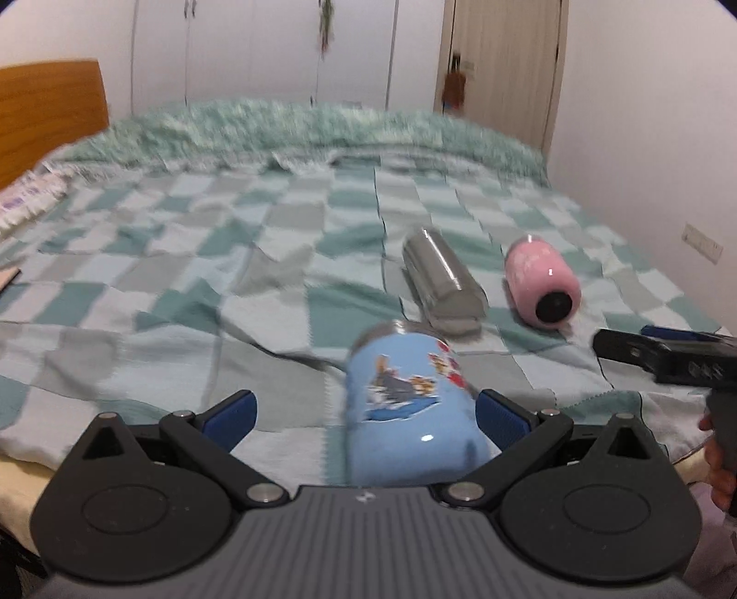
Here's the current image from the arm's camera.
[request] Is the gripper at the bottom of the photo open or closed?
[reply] It is open.
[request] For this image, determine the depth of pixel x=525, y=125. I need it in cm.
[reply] Around 200.4 centimetres
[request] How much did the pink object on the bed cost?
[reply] Can't tell from the photo.
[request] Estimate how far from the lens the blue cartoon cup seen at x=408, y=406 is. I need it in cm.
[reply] Around 17.4 centimetres
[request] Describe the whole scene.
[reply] A bed with a green, grey and white checked sheet fills most of the view, with a bunched-up patterned quilt along its far side. A light blue object with a cartoon picture, a silver ribbed object and a pink object with a dark end are on the bed. A black gripper with blue pads is at the bottom, and part of a hand and another black device show at the right edge.
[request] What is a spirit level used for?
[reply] It is used to check whether a surface is perfectly horizontal or vertical.
